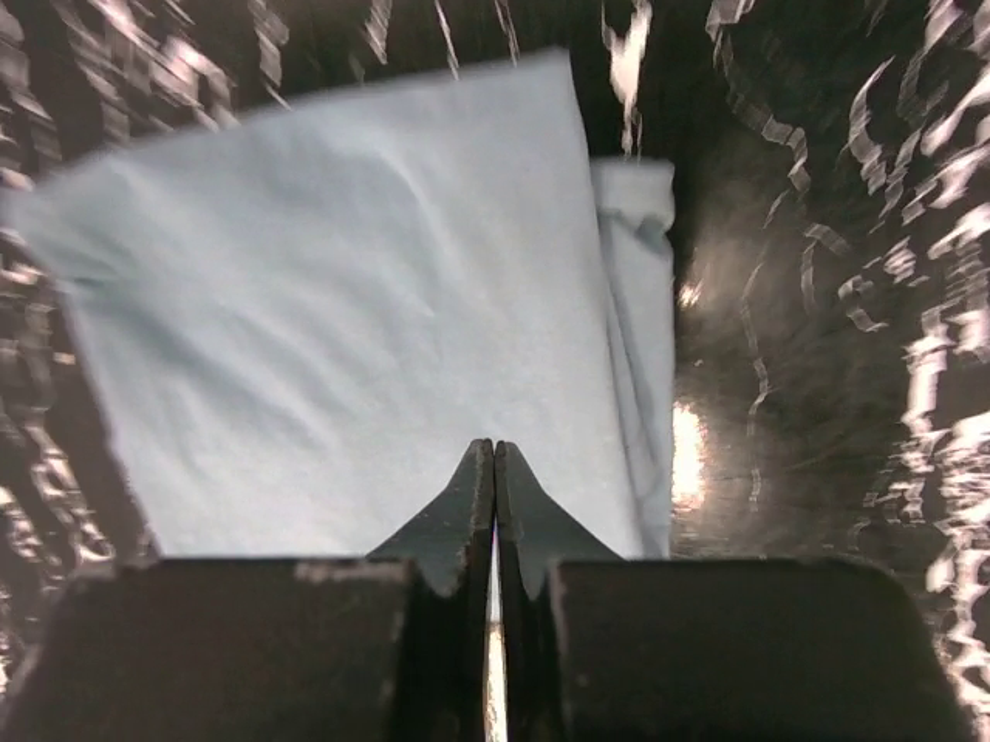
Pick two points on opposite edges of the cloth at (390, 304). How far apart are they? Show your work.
Real size ≈ 26.3 cm
Endpoints: (65, 304), (672, 304)
Size in pixels = 672 - 65 = 607 px
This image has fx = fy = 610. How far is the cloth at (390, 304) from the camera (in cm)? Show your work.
Depth = focal length * real size / size in pixels = 610 * 26.3 / 607 = 26.4 cm
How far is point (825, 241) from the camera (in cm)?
22.5
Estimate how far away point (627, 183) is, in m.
0.211
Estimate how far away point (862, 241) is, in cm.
22.2
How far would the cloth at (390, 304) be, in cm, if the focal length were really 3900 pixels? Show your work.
Depth = focal length * real size / size in pixels = 3900 * 26.3 / 607 = 169.0 cm
